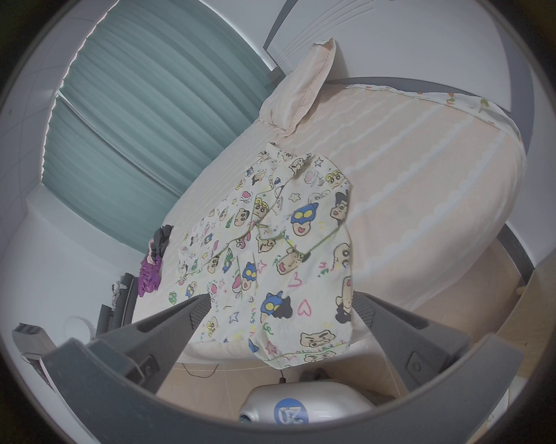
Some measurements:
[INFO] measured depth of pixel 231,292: 0.265 metres.
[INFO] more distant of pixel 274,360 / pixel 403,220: Pixel 274,360.
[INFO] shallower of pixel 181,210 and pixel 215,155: Pixel 181,210.
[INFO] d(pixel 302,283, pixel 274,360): 0.146 metres.
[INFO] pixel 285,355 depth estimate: 0.191 metres.
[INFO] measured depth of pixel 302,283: 0.192 metres.
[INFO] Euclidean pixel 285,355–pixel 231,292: 0.148 metres.
